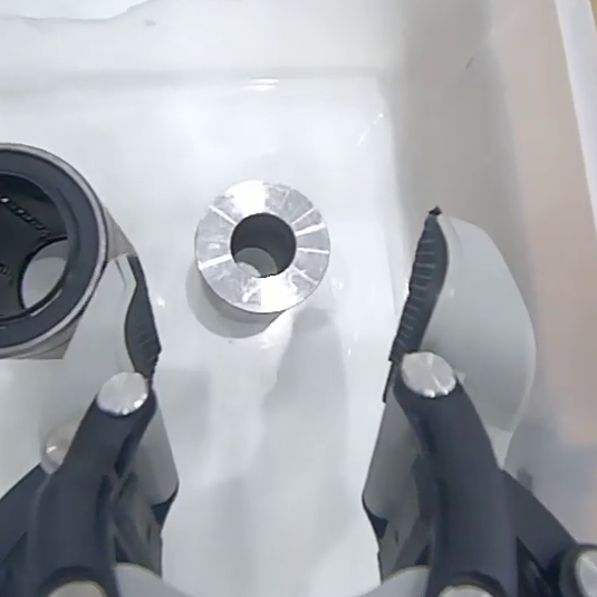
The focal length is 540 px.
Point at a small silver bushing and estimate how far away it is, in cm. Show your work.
Location: (262, 240)
Edges: (230, 188), (293, 307)
Size in pixels = sqrt((293 - 230)**2 + (307 - 188)**2) = 135 px
Actual size ~ 3.8 cm
Distance from the camera = focal length * actual size / size in pixels = 540 * 3.8 / 135 = 15.2 cm
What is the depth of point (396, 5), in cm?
18.0
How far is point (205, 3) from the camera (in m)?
0.171
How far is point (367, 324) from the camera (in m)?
0.200
